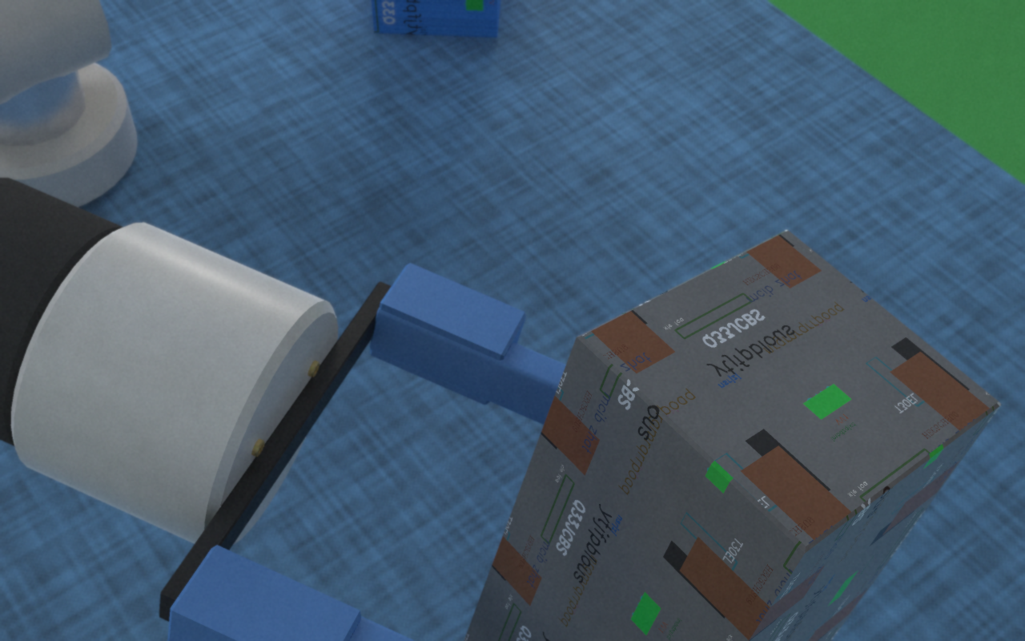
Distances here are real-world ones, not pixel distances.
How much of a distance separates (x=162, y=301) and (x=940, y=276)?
1.480ft

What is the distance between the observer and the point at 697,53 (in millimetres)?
795

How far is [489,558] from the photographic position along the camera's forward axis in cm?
58.0

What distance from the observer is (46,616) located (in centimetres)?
56.2

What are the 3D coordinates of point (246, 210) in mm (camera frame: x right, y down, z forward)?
(-141, -58, 711)

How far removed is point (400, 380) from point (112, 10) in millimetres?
338

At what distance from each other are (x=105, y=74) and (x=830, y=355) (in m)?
0.526

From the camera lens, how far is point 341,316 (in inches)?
26.21

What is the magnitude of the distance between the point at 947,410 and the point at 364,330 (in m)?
0.179

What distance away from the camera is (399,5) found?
78.7 cm

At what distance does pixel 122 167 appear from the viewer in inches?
28.29

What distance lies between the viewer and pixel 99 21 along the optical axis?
0.657 m

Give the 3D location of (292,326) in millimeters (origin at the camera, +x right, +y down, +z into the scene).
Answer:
(-59, 2, 361)

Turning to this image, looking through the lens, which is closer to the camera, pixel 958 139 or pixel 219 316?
pixel 219 316

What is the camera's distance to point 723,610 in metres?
0.296

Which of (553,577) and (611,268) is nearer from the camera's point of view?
(553,577)

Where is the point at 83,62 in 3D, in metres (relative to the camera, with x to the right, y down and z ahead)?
(-0.215, -0.129, 0.676)

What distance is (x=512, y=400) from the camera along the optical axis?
1.372 ft

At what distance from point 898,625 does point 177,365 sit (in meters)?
0.346

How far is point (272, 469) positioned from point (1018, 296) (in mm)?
447

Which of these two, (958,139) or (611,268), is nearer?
(611,268)

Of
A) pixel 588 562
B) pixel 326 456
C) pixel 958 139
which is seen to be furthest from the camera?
pixel 958 139

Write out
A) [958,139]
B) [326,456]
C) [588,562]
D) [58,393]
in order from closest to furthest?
[588,562] → [58,393] → [326,456] → [958,139]
